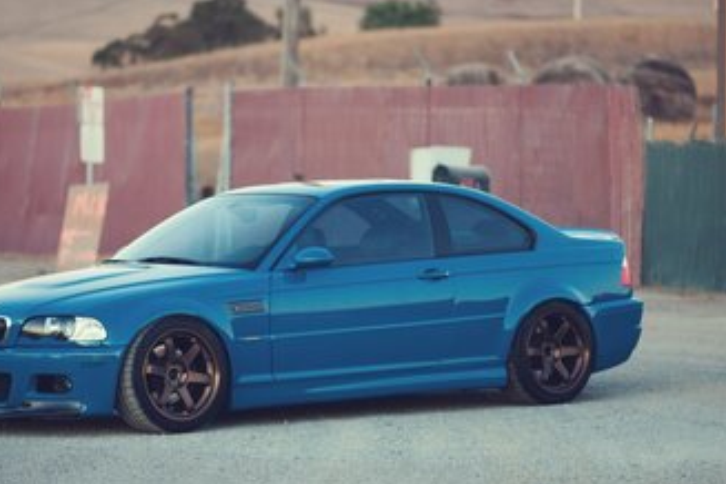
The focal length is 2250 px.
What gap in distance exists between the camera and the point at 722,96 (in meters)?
33.9

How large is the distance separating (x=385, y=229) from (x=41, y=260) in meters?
20.5

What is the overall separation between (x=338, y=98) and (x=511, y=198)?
125 inches

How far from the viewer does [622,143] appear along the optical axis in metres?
26.6

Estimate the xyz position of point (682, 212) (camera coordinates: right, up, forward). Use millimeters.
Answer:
(3685, 345, 26053)

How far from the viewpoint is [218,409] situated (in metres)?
12.5

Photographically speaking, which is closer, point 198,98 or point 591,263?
point 591,263

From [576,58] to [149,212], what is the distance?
25.1m

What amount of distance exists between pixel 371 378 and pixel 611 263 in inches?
79.5

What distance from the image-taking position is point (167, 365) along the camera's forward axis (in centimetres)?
1234

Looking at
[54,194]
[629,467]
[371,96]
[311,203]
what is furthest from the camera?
[54,194]

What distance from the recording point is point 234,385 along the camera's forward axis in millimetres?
12530

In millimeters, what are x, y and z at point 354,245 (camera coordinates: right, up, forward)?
(-52, -20, 13262)

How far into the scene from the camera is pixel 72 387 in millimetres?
12120

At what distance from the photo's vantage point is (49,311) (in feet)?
40.2

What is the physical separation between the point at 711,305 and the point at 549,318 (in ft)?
35.0

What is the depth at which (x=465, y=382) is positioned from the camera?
13461 millimetres

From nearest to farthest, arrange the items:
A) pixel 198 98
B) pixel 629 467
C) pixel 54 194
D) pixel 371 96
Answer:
pixel 629 467, pixel 371 96, pixel 54 194, pixel 198 98

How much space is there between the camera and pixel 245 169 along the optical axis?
31.0 meters

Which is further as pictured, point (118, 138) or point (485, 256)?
point (118, 138)

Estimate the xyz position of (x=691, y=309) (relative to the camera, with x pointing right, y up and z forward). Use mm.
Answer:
(3434, -708, 23600)

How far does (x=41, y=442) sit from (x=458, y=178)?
42.9 feet

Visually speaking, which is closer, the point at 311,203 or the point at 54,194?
the point at 311,203
